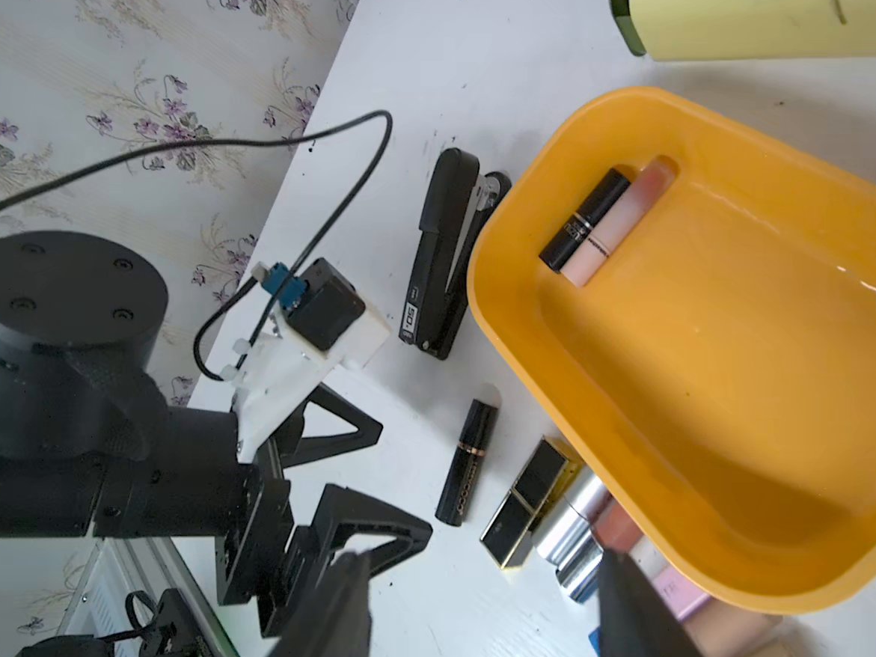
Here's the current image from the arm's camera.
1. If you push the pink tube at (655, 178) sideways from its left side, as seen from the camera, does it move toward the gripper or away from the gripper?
away from the gripper
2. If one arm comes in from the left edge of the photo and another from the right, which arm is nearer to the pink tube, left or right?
right
